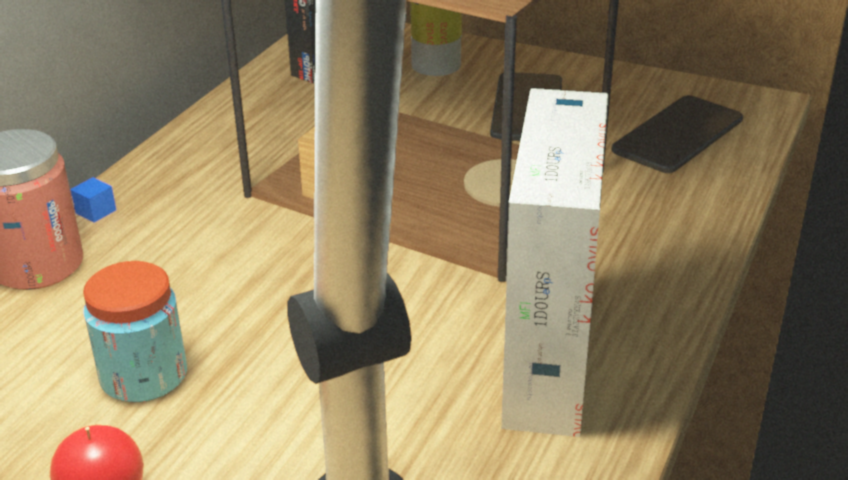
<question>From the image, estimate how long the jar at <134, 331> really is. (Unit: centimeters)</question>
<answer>11.0</answer>
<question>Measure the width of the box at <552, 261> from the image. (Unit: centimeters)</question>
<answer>5.9</answer>
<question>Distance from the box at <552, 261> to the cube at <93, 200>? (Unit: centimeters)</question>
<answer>52.3</answer>
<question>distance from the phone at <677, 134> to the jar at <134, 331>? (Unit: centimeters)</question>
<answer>64.1</answer>
